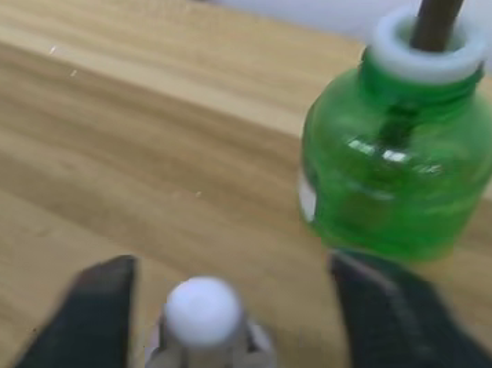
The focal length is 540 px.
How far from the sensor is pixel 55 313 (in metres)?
0.078

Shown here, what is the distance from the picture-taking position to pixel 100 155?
0.156 metres

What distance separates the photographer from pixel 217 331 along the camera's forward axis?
8.6 cm

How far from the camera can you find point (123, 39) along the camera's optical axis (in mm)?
195

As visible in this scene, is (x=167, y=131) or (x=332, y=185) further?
(x=167, y=131)

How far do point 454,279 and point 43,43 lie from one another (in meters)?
0.158

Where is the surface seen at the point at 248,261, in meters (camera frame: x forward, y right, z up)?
(0.132, 0.001, -0.019)

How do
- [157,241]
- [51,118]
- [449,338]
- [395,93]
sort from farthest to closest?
1. [51,118]
2. [157,241]
3. [395,93]
4. [449,338]

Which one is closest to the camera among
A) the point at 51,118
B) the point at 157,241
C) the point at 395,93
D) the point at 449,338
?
the point at 449,338

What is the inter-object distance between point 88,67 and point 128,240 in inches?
3.06

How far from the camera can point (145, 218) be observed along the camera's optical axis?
0.140m

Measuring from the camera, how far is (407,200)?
0.122 meters

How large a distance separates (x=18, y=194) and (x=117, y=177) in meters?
0.028

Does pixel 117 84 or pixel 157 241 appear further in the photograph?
pixel 117 84

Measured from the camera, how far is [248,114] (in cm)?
16.9

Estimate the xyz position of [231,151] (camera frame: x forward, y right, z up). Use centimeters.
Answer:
(15.8, -0.5, 0.9)

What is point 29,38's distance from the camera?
0.648 feet

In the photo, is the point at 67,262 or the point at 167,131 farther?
the point at 167,131

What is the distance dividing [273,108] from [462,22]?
2.72 inches

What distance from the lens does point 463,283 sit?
129mm

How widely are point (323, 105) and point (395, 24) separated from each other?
0.94 inches

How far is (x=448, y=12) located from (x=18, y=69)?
0.469 ft

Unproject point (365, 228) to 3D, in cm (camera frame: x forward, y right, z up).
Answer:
(13.1, 2.8, -1.1)
